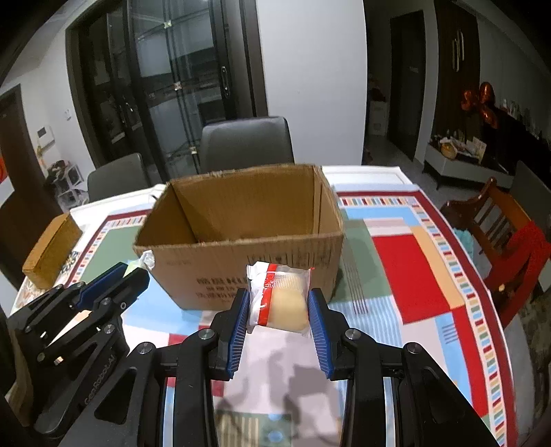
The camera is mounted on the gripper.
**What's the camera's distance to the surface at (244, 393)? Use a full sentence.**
The distance between the lens and the surface at (244, 393) is 0.208 meters.

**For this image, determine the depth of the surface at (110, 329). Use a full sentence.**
Seen from the camera, the surface at (110, 329) lies at a depth of 0.075 meters.

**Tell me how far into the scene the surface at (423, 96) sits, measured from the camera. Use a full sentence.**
Measured from the camera, the surface at (423, 96) is 1.602 meters away.

